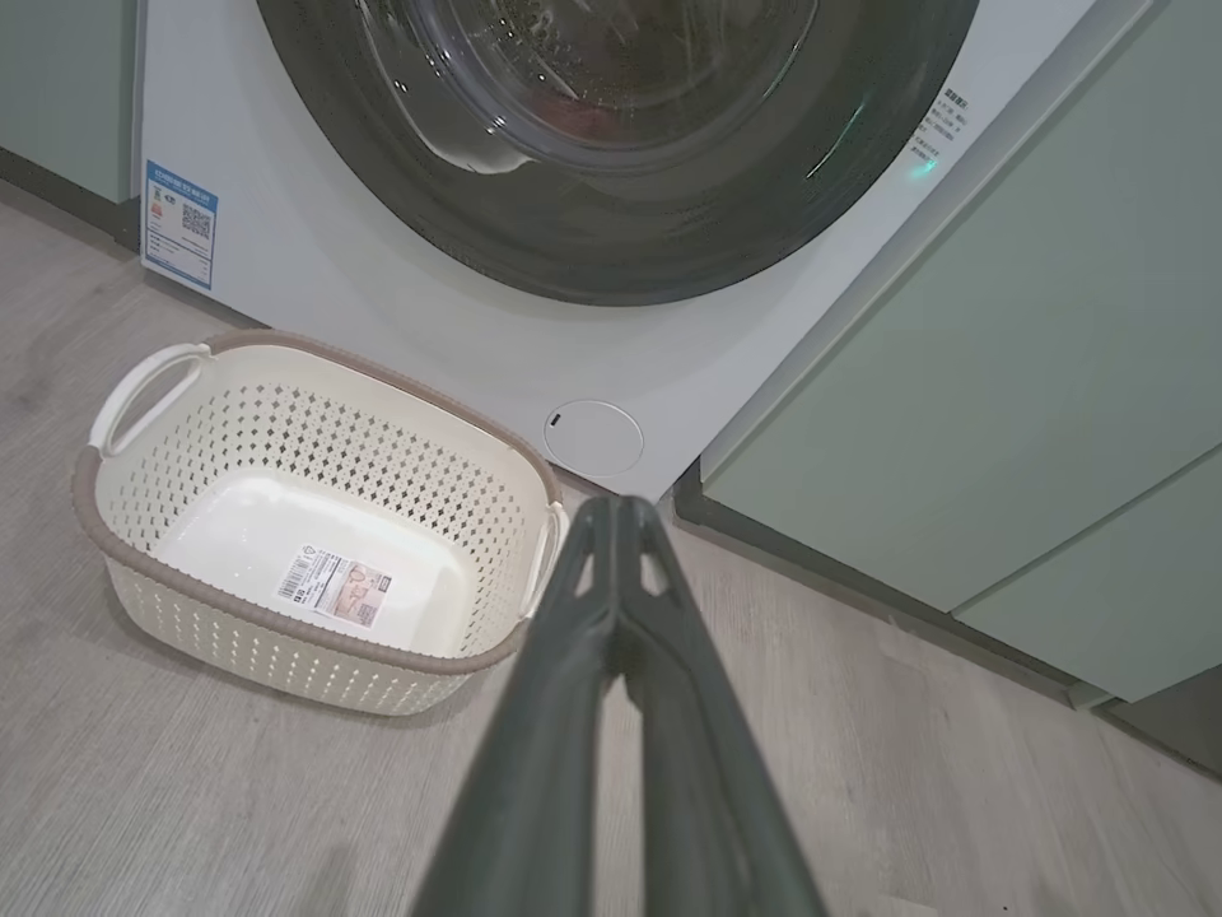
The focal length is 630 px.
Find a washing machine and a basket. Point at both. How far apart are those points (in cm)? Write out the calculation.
Washing machine: pixel (556, 199), depth ≈ 50.3 cm
Basket: pixel (325, 517), depth ≈ 57.0 cm
Offset in the image plane ≈ 34.4 cm
Depth offset = 57.0 - 50.3 = 6.7 cm
Straight-line distance = √(offset in the image plane² + depth offset²) = √(34.4² + 6.7²) = 35.0 cm
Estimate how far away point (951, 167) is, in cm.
47.3
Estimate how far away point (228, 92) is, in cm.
50.2
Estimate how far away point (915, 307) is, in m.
0.561
